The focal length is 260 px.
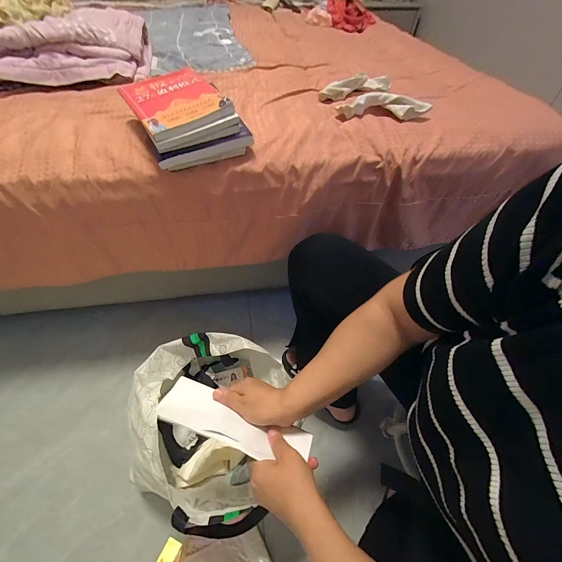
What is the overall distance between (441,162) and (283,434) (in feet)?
1.902

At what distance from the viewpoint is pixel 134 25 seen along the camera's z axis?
2.656ft

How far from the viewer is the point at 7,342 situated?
81.5 cm

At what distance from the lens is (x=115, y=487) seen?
0.594 metres

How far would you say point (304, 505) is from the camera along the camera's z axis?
0.288 metres

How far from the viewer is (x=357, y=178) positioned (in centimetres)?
52.4

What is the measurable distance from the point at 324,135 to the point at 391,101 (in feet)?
0.632

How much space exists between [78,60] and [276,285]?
0.775 metres

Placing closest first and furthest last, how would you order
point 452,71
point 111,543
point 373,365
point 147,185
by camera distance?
point 373,365 < point 147,185 < point 111,543 < point 452,71

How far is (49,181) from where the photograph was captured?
46.3 centimetres

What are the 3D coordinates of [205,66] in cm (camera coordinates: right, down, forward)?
(-22.2, -63.4, 77.7)

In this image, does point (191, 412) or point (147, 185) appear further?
point (147, 185)

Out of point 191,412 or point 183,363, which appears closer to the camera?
point 191,412

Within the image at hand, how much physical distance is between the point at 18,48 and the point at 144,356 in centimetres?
83.5

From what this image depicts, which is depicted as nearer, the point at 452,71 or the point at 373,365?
the point at 373,365

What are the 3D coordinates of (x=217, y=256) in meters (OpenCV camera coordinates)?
(-0.147, -0.058, 0.613)

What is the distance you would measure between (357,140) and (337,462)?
2.365ft

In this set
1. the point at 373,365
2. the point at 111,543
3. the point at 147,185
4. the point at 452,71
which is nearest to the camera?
the point at 373,365

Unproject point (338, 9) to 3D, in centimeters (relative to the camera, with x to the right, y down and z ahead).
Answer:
(26.1, -122.1, 118.6)

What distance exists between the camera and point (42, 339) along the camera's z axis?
82.3 centimetres

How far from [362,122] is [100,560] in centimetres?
104.6

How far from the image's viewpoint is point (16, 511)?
1.877 feet

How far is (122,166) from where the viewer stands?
47.8 centimetres
